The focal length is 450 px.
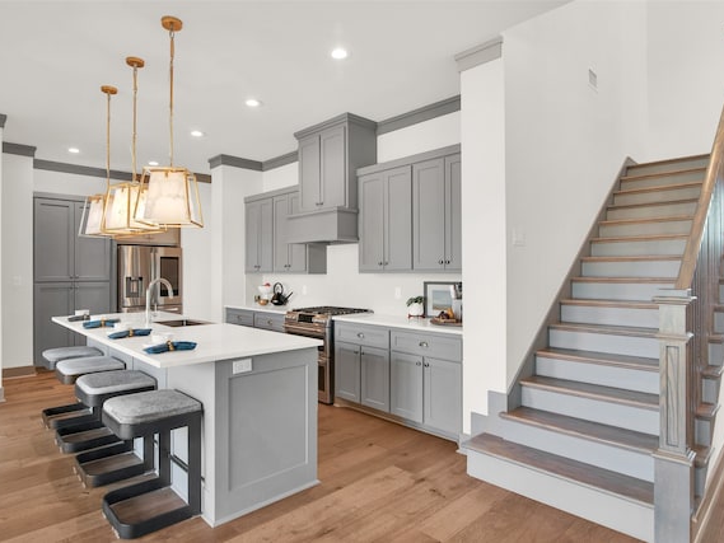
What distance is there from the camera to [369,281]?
16.3 feet

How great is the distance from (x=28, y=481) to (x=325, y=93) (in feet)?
12.0

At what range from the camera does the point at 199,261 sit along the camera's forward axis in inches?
286

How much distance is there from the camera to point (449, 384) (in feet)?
11.4

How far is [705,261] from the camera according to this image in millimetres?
2534

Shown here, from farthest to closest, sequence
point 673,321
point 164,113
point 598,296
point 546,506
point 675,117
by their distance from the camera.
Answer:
point 675,117, point 164,113, point 598,296, point 546,506, point 673,321

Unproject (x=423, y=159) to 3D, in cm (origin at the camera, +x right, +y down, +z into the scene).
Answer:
(54, -100, 405)

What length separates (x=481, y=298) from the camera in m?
3.21

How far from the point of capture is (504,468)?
9.23ft

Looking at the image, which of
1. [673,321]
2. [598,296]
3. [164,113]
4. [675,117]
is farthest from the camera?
[675,117]

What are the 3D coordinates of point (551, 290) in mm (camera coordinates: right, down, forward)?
(1522, 153, 3670)

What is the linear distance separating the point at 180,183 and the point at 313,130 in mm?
2449

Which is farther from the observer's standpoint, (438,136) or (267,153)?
(267,153)

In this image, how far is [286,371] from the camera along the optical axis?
8.70ft

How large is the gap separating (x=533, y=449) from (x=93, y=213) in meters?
3.86

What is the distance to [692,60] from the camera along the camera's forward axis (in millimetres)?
5541

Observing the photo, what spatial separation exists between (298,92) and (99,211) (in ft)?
6.50

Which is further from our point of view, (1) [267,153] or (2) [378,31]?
(1) [267,153]

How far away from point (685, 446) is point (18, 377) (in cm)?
671

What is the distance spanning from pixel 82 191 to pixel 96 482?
5.18m

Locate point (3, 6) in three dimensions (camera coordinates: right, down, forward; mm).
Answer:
(-2199, -1621, 2732)

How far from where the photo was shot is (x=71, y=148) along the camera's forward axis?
5643 mm

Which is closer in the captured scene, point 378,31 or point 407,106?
point 378,31
